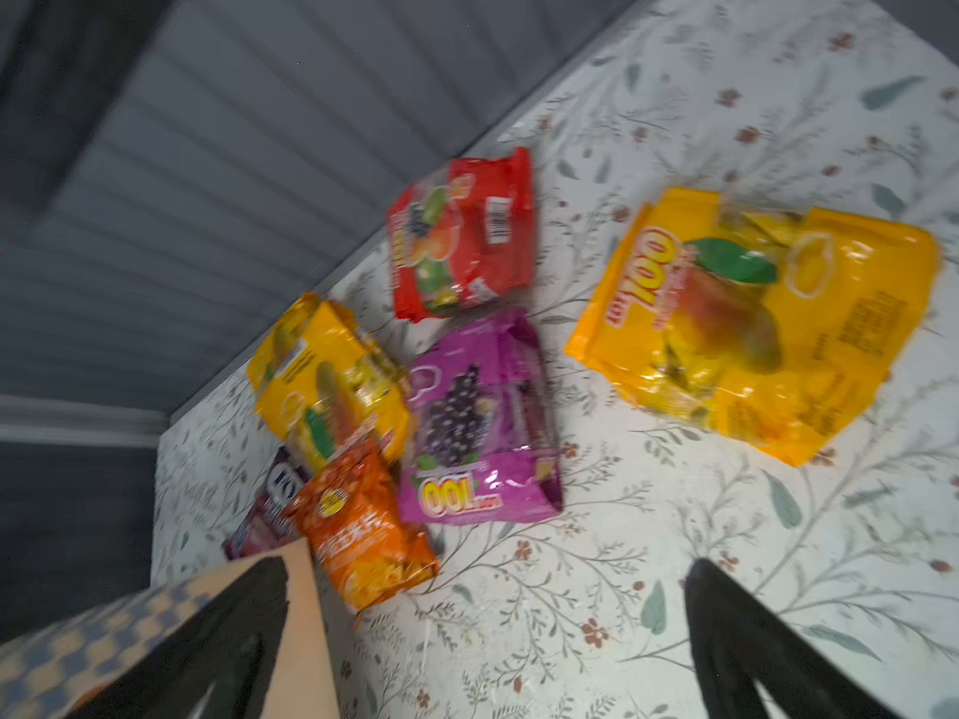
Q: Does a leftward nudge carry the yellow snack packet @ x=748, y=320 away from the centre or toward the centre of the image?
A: Toward the centre.
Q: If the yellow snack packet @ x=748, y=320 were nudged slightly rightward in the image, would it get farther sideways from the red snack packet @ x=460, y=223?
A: Yes.
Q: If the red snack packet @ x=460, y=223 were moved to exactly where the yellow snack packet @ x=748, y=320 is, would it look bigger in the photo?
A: Yes.
